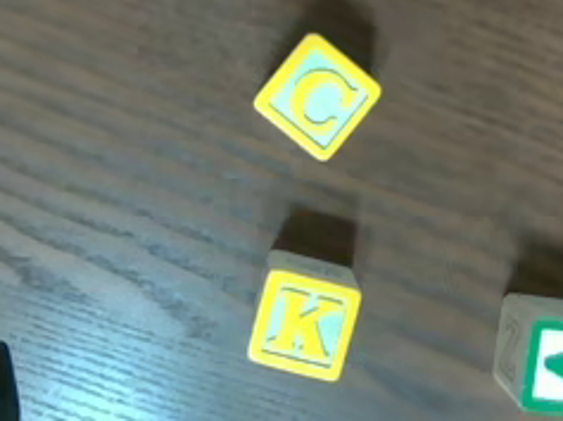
1. how wide would u say the yellow cube at <319, 96> is
(in metres) Leave out the unit.
0.030
